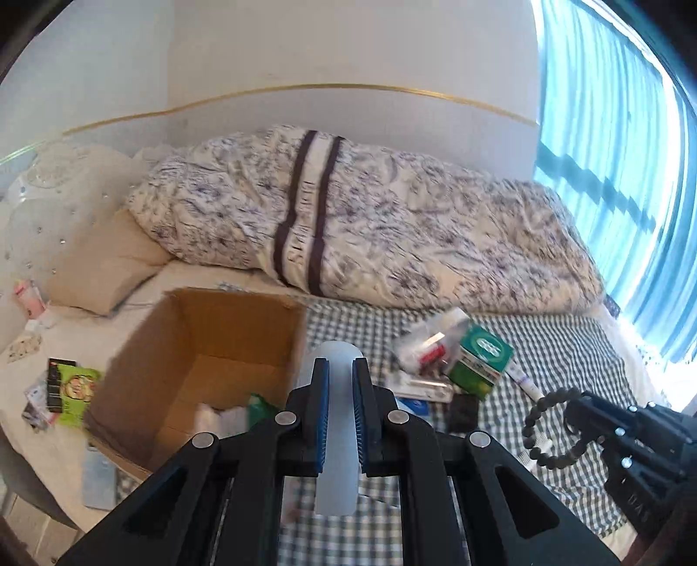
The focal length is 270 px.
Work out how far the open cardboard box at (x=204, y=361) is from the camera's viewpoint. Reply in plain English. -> The camera is 42.6 cm from the open cardboard box at (x=204, y=361).
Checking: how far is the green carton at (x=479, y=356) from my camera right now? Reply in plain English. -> Looks like 36.8 cm.
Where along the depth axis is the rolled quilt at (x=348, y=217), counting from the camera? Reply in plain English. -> About 74.4 cm.
